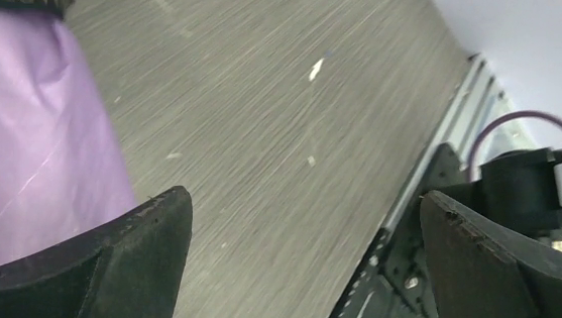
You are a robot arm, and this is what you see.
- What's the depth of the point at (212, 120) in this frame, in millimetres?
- ~323 mm
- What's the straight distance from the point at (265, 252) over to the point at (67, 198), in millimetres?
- ~160 mm
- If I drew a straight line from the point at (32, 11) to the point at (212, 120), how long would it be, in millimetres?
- ~152 mm
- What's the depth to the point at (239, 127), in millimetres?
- ~336 mm
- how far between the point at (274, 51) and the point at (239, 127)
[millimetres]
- ~84 mm
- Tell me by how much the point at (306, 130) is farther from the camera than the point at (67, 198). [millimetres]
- ~178 mm
